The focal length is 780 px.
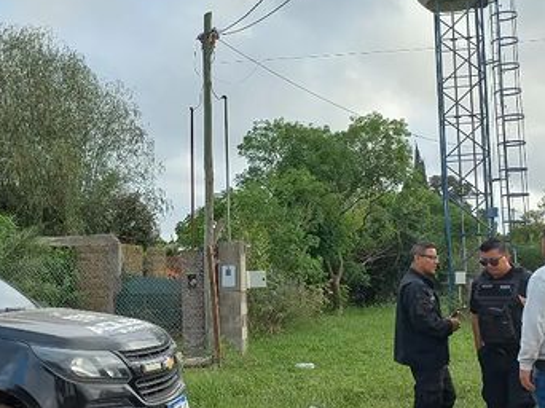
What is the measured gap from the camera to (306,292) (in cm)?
1794

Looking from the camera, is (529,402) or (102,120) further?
(102,120)

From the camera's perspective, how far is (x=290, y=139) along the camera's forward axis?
3499cm

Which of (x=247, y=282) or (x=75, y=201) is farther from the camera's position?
(x=75, y=201)

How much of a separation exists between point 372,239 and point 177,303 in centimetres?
1802

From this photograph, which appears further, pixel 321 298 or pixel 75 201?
pixel 75 201

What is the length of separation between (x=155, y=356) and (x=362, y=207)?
90.9 ft

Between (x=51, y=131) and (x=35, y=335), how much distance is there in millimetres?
20238

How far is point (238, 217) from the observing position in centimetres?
1728

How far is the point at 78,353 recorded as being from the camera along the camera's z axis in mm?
4590

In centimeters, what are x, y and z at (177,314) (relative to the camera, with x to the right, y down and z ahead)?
(-150, 175, 1218)

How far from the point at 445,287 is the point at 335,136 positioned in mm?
11026

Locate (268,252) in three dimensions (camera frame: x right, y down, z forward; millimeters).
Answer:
(-101, 1082, 17361)

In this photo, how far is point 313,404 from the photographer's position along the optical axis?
26.6 feet

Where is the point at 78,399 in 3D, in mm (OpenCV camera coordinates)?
(-1136, 1148, 4475)

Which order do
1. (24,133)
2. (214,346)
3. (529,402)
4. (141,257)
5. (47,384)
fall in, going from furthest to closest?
(24,133), (141,257), (214,346), (529,402), (47,384)

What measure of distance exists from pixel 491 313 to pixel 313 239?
15690 mm

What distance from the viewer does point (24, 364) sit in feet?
14.8

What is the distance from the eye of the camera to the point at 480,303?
20.1 feet

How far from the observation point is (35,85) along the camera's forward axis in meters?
23.8

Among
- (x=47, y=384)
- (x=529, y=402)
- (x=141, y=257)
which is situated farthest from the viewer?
(x=141, y=257)

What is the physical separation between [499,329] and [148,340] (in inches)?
104

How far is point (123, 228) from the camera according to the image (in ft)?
87.4
